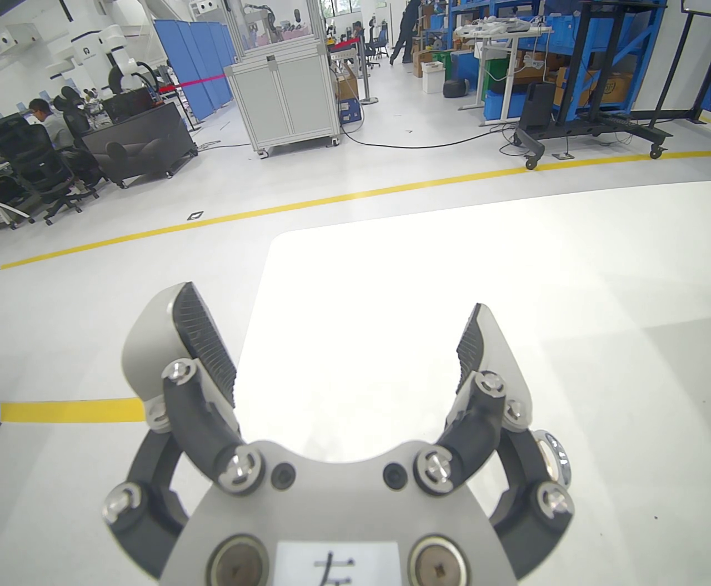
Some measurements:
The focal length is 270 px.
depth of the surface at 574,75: 1.60 meters
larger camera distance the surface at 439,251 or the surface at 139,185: the surface at 139,185
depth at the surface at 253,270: 1.53 meters
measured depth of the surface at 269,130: 2.63 meters
